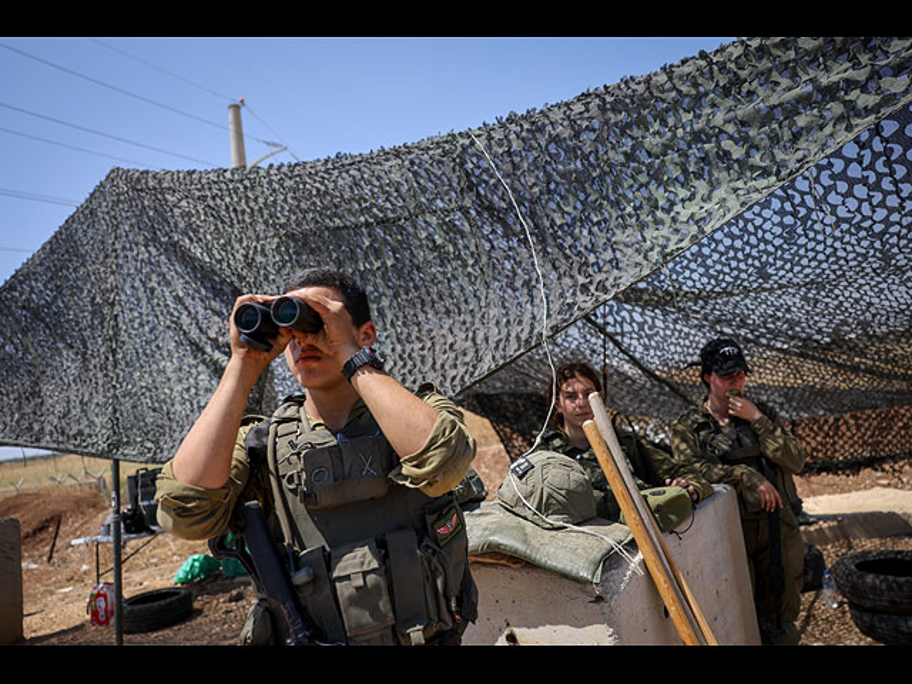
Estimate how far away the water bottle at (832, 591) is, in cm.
444.9
